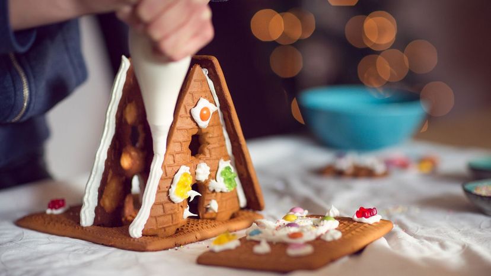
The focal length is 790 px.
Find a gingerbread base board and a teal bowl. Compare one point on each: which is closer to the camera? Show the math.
Gingerbread base board: at (122, 234), depth ~ 65.3 cm
Teal bowl: at (360, 116), depth ~ 101.5 cm
Comparison: 65.3 < 101.5
Closer to the camera: gingerbread base board
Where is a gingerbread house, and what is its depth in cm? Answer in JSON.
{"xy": [187, 159], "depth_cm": 66.0}
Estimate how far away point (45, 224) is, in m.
0.696
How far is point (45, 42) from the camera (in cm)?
78.0
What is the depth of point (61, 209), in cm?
72.6
